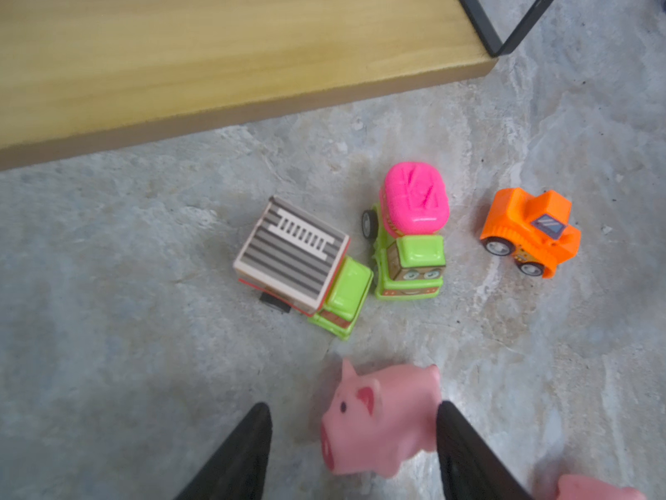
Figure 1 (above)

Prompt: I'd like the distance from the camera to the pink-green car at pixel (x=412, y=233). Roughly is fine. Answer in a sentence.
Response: I'd say 11cm.

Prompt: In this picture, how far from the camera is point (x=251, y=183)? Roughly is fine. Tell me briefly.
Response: 13cm or so.

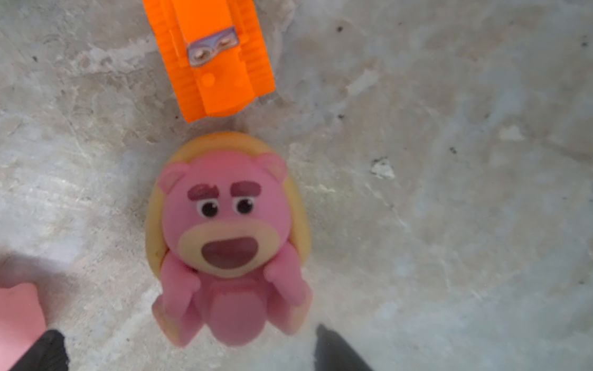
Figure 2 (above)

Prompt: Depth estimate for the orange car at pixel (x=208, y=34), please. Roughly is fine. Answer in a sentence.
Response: Its depth is about 8cm.

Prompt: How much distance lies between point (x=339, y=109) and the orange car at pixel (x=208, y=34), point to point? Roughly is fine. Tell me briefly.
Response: About 6cm, straight-line.

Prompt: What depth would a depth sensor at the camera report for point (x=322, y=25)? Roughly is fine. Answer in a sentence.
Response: The camera is 12cm from point (x=322, y=25).

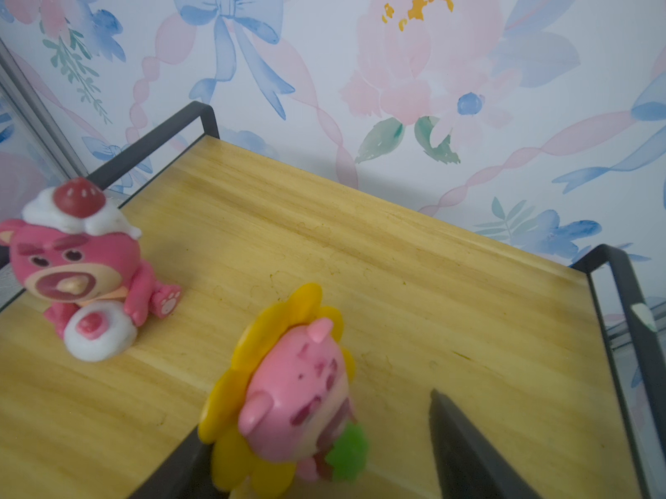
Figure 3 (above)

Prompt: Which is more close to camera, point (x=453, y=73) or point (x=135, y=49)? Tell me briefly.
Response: Point (x=453, y=73).

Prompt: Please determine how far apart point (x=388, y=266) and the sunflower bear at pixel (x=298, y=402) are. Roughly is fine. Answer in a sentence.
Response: The distance is about 11cm.

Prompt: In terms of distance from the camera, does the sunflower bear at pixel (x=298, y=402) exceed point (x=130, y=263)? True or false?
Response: false

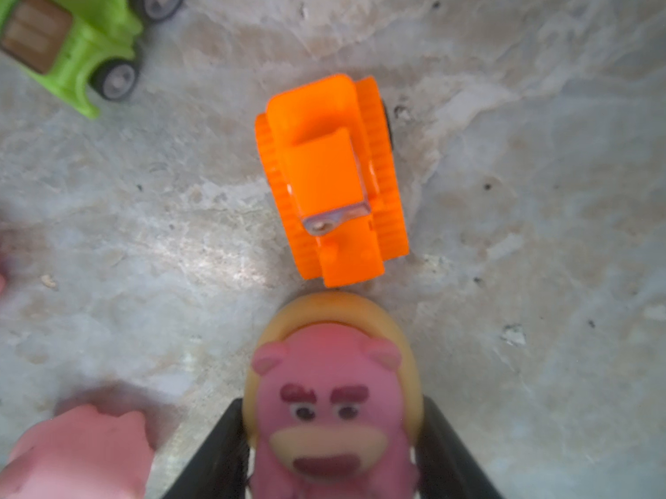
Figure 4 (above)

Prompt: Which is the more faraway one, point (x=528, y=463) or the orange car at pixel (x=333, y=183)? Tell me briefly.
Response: Probably point (x=528, y=463).

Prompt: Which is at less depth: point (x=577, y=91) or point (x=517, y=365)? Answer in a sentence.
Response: Point (x=577, y=91) is closer to the camera.

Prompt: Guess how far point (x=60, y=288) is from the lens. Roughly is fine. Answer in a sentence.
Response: I'd say 10cm.

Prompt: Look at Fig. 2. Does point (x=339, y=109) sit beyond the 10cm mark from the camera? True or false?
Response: true

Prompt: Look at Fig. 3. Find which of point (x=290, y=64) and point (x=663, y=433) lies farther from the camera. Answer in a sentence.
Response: Point (x=290, y=64) is farther.

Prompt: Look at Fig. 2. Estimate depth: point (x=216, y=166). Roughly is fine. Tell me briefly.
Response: About 9cm.

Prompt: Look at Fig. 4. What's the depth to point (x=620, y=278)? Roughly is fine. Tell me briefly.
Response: About 9cm.

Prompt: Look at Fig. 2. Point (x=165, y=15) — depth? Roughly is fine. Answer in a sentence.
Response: It's roughly 8cm from the lens.

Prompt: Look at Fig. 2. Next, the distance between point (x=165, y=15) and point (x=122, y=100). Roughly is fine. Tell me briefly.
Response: Looks like 4cm.

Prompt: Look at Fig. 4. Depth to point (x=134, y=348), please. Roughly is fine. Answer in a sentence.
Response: It's about 10cm away.

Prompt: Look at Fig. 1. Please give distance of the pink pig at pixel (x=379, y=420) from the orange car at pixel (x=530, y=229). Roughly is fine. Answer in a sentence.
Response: My estimate is 11cm.

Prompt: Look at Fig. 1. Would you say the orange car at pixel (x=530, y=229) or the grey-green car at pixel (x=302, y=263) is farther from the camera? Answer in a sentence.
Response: The orange car is the more distant one.

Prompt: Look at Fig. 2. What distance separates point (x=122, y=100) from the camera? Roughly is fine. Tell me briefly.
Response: Close to 11cm.

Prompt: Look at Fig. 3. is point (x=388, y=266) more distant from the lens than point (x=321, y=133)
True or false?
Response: false

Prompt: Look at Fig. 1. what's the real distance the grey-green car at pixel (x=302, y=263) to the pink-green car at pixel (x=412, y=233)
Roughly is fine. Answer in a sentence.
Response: It comes to 4cm.

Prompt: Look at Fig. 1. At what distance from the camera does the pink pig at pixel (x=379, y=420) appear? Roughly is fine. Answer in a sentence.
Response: The pink pig at pixel (x=379, y=420) sits about 9cm away.

